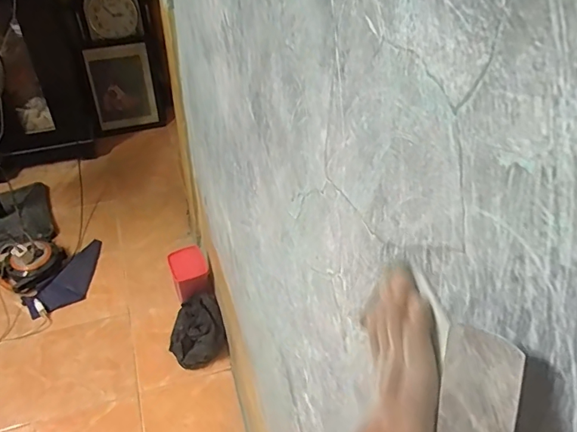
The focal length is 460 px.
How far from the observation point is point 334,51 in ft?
1.06

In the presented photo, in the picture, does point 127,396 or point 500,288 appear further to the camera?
point 127,396

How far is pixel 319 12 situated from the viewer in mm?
335

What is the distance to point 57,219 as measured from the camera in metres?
1.88

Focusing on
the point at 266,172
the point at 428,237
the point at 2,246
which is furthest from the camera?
the point at 2,246

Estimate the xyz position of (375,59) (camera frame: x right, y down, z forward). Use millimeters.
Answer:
(50, -92, 273)

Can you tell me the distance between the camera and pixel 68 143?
7.162ft

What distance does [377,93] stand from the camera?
0.916 ft

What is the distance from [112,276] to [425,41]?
1694 mm

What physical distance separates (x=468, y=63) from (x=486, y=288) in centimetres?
10.3

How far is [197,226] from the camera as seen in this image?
1.83 m

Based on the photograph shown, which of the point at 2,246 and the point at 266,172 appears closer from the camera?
the point at 266,172

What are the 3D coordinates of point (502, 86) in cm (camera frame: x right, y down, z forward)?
(8.4, -5.1, 18.8)

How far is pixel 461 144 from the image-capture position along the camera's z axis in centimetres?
21.7

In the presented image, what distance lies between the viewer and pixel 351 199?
13.50 inches

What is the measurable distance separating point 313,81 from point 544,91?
0.22 meters

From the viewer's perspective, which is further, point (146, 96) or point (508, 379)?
point (146, 96)

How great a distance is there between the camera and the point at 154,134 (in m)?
2.39

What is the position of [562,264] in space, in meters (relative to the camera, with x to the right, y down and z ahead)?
(0.102, 0.018, 0.179)

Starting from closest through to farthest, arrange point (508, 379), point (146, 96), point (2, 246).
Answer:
point (508, 379) → point (2, 246) → point (146, 96)

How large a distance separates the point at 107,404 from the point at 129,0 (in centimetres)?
185.3

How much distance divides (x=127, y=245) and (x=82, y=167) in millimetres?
585

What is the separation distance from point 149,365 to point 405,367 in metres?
1.36
